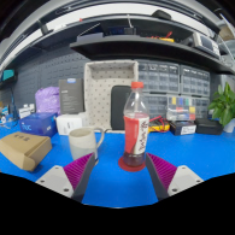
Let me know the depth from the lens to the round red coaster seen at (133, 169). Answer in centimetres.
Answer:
approximately 26.9 cm
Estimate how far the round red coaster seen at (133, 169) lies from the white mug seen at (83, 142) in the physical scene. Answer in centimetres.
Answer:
approximately 15.3 cm
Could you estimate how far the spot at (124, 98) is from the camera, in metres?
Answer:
approximately 0.464 m
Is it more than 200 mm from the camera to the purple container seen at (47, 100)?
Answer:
yes
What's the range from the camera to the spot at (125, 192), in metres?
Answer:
approximately 0.194 m
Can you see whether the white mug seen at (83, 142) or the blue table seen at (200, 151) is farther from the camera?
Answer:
the blue table
